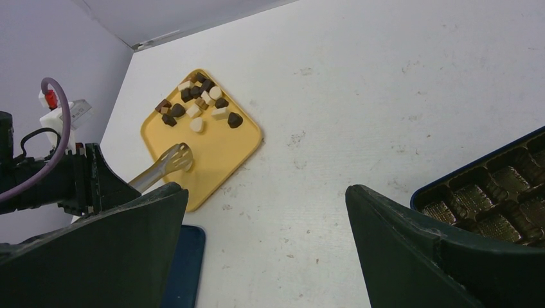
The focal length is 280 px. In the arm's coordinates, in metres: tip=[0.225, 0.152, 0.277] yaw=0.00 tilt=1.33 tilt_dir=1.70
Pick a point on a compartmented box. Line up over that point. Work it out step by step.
Compartmented box: at (485, 199)
Where the gripper would land: (360, 242)
Error right in the image ≈ 0.153 m
Error up in the image ≈ 0.041 m
Image right, in the arm's axes = (cos(yaw), sin(yaw)) = (cos(0.00), sin(0.00)) = (1.000, 0.000)
Image up, in the arm's axes = (-sin(yaw), cos(yaw)) = (0.000, 1.000)
Move = error right * image right + error up * image up = 0.153 * (1.000, 0.000) + 0.041 * (0.000, 1.000) = (0.153, 0.041) m
Target = tip + move = (0.225, 0.152) + (0.153, 0.041) = (0.378, 0.193) m
Length of the move = sqrt(0.153^2 + 0.041^2) = 0.158 m
Lined up to begin with (within 0.02 m)? 0.158 >= 0.02, so no
